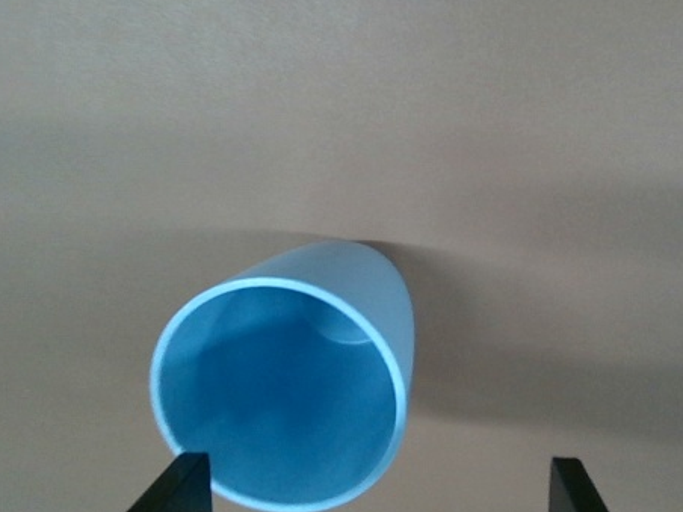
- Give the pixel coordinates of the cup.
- column 281, row 393
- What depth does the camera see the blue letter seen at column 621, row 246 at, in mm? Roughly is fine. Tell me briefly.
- I can't find the blue letter in this picture.
